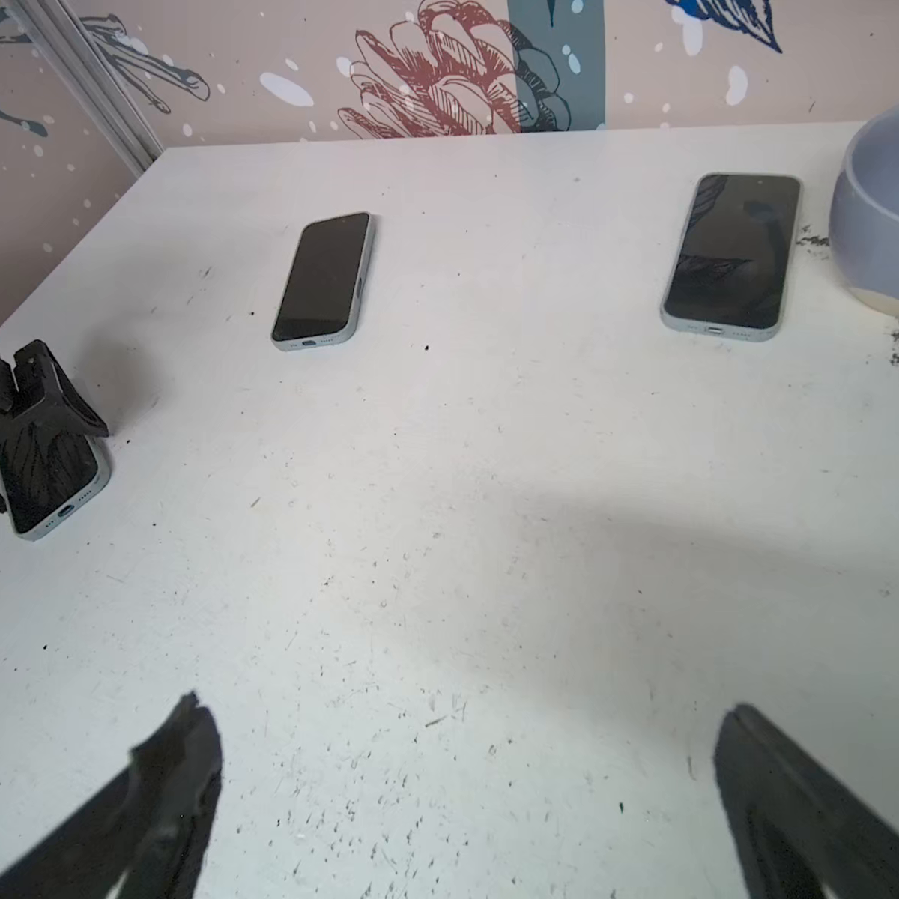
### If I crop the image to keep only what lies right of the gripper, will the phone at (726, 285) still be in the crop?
yes

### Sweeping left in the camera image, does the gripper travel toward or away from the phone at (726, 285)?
away from

